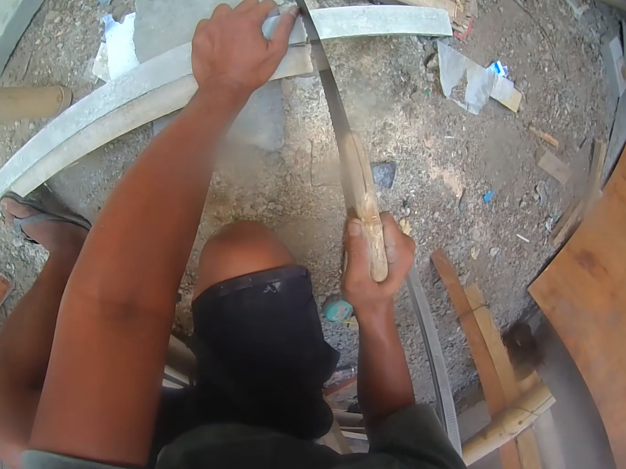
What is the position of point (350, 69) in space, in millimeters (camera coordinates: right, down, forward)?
(71, -296, 434)

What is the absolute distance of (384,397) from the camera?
325mm

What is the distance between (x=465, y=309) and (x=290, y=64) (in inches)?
23.30

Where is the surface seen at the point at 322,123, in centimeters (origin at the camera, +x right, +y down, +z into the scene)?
(1.8, -19.7, 46.7)

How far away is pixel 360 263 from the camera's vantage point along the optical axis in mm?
253

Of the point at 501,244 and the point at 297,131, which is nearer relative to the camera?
the point at 297,131

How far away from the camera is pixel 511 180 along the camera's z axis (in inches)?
25.62

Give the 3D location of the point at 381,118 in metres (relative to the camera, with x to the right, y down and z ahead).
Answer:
(0.131, -0.220, 0.488)

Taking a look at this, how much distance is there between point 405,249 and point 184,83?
316 mm

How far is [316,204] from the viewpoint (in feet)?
1.79

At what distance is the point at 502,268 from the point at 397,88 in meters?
0.74

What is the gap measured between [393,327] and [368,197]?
17.8 centimetres

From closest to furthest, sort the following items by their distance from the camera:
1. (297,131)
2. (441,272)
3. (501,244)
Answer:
(297,131)
(441,272)
(501,244)

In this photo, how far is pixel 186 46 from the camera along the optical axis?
0.25 meters

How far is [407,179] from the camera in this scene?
569 millimetres

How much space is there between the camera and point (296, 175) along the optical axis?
1.678ft

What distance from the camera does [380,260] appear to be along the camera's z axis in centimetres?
25.7

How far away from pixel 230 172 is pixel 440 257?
1.775 feet

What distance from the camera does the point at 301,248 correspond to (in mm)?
586

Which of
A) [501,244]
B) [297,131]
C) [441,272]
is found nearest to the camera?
[297,131]

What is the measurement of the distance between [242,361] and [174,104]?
13.37 inches

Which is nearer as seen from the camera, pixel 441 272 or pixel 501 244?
pixel 441 272
